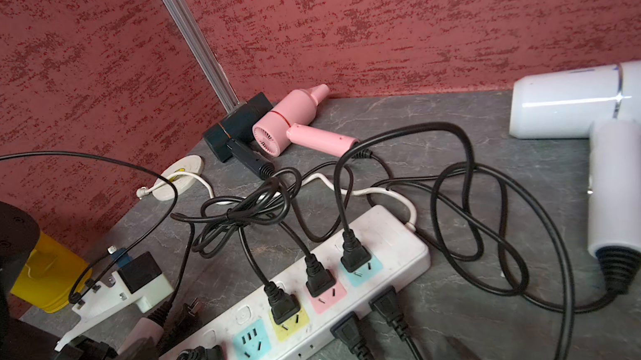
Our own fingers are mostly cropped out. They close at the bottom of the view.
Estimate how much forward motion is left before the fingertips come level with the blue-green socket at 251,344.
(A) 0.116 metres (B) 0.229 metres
(A) 0.116 metres
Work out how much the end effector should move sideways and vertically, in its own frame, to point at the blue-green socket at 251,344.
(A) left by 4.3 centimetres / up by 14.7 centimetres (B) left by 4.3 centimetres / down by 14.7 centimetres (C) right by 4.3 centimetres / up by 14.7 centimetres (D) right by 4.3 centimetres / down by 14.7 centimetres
(B) left by 4.3 centimetres / down by 14.7 centimetres
